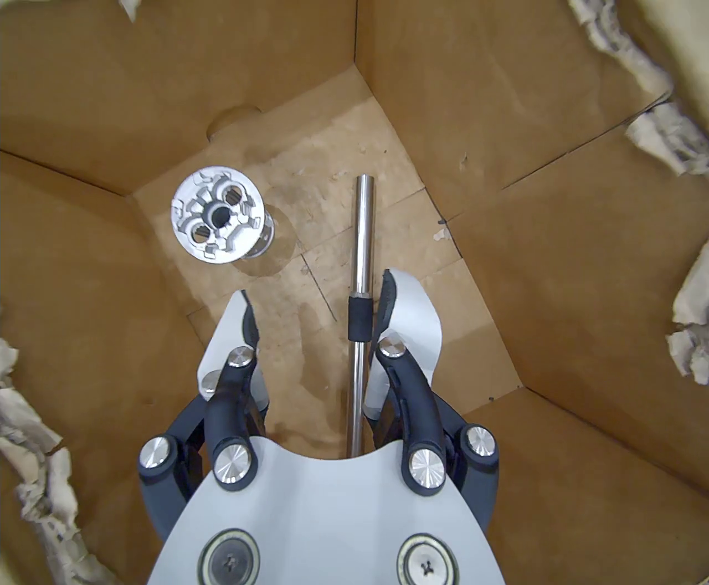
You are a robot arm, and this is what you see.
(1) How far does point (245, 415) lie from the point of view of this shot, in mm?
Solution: Point (245, 415) is at a depth of 72 mm.
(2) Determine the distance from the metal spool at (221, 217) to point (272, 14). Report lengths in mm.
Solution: The actual distance between the metal spool at (221, 217) and point (272, 14) is close to 113 mm.
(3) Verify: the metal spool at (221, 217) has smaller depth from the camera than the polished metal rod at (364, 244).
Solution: yes
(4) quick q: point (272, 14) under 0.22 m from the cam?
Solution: yes
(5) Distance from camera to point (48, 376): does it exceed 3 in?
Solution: yes
